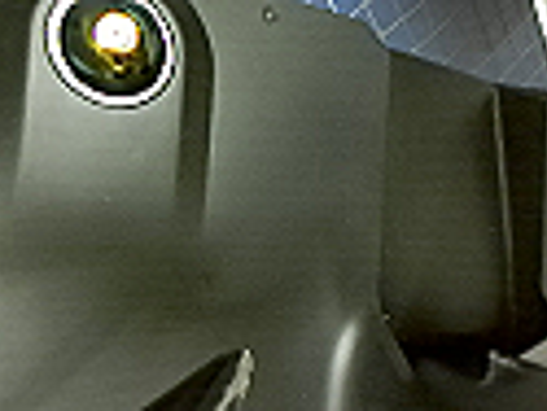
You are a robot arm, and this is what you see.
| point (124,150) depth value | 7.4 inches |
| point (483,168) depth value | 14.4 inches |
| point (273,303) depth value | 8.9 inches |
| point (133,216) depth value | 7.5 inches |
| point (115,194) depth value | 7.4 inches |
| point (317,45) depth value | 9.6 inches |
